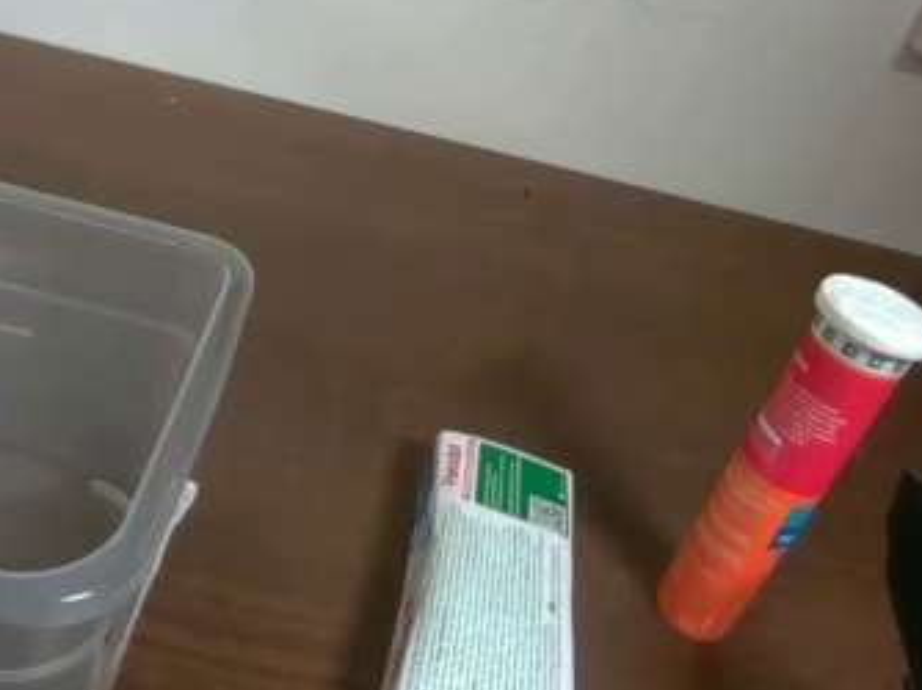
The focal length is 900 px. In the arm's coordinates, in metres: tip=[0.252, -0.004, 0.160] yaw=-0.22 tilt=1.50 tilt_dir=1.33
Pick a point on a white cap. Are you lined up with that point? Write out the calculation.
White cap: pixel (873, 313)
Spot straight below the gripper: below the picture
Gap right in the picture ~ 0.150 m
Gap up in the picture ~ 0.141 m
Picture right, in the arm's axes = (cos(yaw), sin(yaw)) = (cos(-0.22), sin(-0.22)) = (0.976, -0.218)
Picture up, in the arm's axes = (-sin(yaw), cos(yaw)) = (0.218, 0.976)
Move = gap right * picture right + gap up * picture up = 0.150 * (0.976, -0.218) + 0.141 * (0.218, 0.976) = (0.177, 0.105) m
New position = tip + move = (0.252, -0.004) + (0.177, 0.105) = (0.429, 0.101) m
Distance to move = sqrt(0.177**2 + 0.105**2) = 0.206 m
Lined up (within 0.02 m)? 0.206 >= 0.02, so no
